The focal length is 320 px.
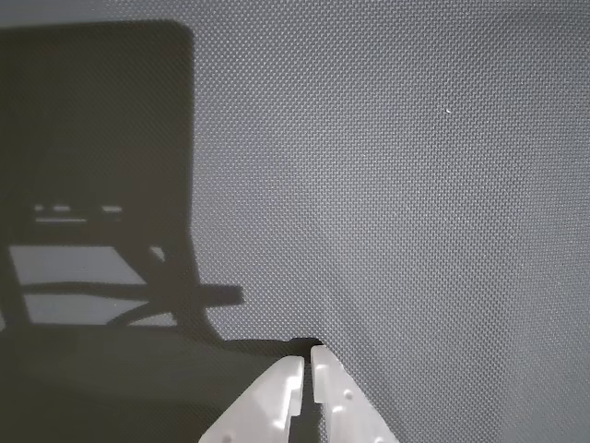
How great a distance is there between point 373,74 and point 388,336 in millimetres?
76

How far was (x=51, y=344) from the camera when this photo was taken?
4.09 inches

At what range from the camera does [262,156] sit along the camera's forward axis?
0.299 feet

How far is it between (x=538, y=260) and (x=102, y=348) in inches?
5.38

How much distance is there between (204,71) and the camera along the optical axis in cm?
8.8

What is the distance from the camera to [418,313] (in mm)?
98

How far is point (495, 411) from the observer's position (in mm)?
103

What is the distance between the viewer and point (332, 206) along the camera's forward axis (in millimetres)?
93

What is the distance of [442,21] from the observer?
0.084 meters

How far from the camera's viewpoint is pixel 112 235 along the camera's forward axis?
96 millimetres

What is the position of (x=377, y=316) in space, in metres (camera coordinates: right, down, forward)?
(0.033, 0.023, 0.099)

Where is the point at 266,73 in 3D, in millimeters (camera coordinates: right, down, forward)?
(-1, -46, 87)

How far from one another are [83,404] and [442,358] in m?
0.118

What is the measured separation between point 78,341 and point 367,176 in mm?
103

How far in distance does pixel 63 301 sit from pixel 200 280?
44 mm

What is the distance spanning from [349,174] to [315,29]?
1.54 inches

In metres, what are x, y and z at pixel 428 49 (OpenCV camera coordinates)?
(0.042, -0.051, 0.086)

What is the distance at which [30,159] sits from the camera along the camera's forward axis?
0.093 metres
